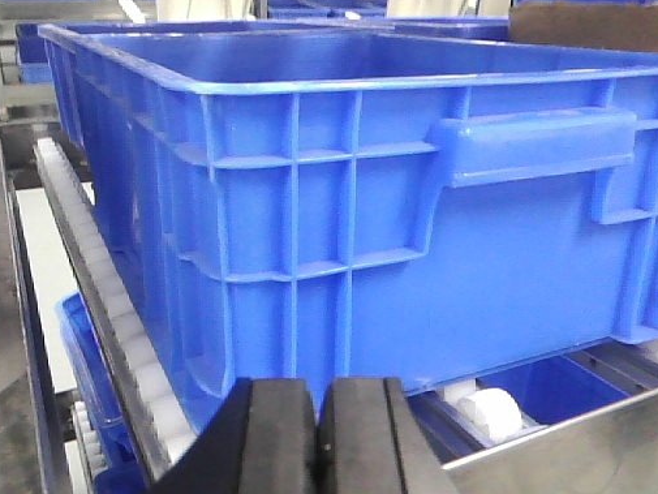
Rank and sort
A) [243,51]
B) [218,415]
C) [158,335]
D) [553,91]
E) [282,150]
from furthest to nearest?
[243,51]
[158,335]
[553,91]
[282,150]
[218,415]

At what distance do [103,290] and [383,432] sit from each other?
16.01 inches

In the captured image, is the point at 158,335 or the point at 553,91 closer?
the point at 553,91

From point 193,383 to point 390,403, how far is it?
22.7cm

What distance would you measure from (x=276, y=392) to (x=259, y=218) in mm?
164

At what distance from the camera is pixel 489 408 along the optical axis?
351mm

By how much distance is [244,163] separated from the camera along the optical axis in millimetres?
246

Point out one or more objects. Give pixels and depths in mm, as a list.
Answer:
- large blue bin (399, 202): 285 mm

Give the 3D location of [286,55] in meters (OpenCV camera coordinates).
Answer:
(-0.045, -0.201, 0.675)

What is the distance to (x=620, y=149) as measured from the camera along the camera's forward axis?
31.5 cm

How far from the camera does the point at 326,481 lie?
0.084 m

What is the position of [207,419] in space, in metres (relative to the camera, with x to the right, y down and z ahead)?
(-0.057, 0.081, 0.305)

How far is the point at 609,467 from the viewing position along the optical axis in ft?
1.016

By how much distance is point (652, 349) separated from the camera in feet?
1.363

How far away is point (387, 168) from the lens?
0.911 feet

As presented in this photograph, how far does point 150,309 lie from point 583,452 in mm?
237

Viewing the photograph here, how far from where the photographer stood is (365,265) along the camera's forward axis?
0.280m

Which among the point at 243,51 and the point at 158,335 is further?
the point at 243,51
